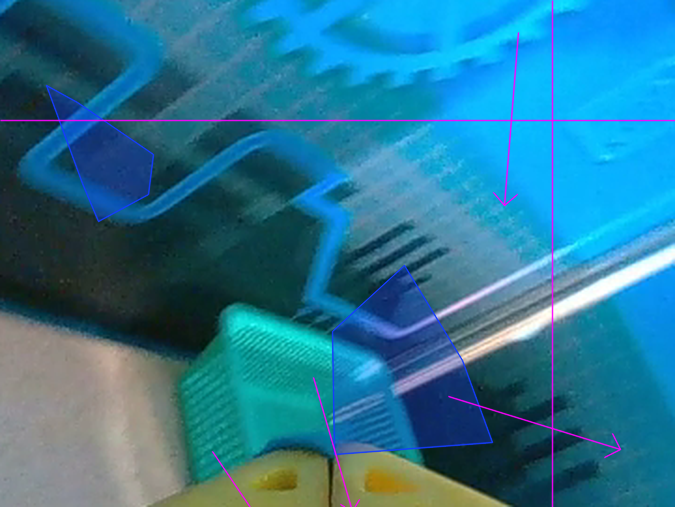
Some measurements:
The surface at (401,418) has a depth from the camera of 0.96 m.
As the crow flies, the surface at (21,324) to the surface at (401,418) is 0.51 m.
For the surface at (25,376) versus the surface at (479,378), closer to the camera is the surface at (25,376).
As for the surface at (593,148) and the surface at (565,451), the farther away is the surface at (565,451).
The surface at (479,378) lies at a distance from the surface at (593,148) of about 0.40 m.
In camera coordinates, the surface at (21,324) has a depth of 0.64 m.
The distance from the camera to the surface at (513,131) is 0.66 m.
